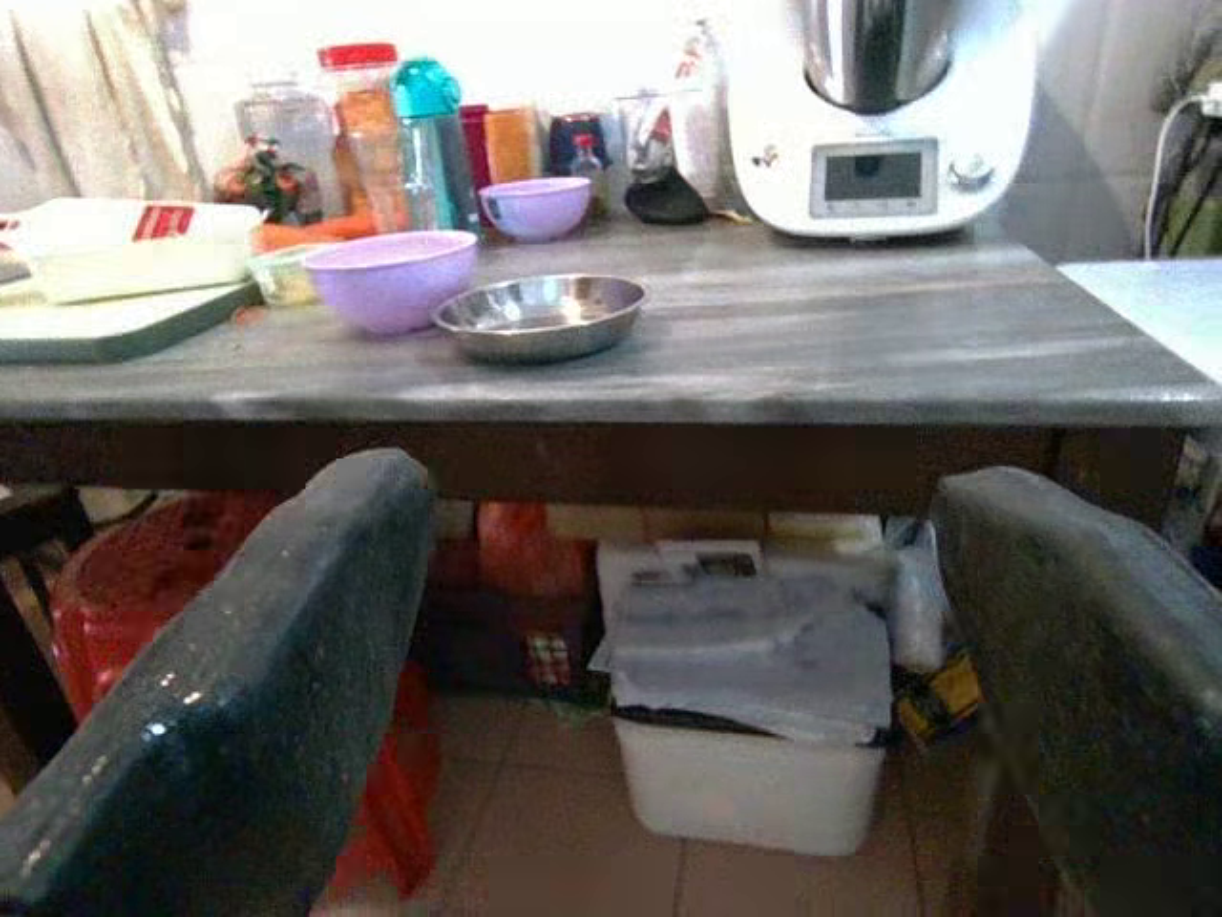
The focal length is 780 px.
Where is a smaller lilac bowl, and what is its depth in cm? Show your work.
Pixel: (537, 203)
Edge pixels: (481, 213), (589, 207)
Apparent size = √((589 − 481)² + (213 − 207)²) = 108 px
Physical size ≈ 13.1 cm
Depth = focal length × physical size ÷ apparent size = 780 × 13.1 ÷ 108 = 94.6 cm
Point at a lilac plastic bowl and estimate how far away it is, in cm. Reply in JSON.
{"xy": [392, 277], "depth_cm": 57.1}
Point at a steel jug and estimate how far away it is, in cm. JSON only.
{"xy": [879, 106], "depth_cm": 76.0}
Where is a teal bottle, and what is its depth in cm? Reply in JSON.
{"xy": [430, 115], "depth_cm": 82.5}
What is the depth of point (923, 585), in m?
0.942
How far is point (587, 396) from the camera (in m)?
0.458
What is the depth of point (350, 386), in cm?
51.3
